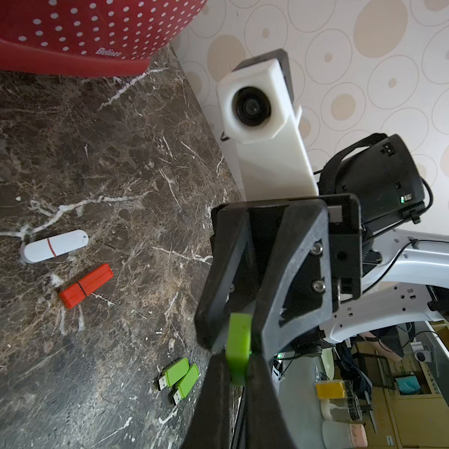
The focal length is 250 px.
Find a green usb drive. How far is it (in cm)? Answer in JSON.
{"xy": [176, 371], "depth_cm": 31.9}
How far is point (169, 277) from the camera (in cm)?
36.9
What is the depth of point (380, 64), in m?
0.574
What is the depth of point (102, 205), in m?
0.304
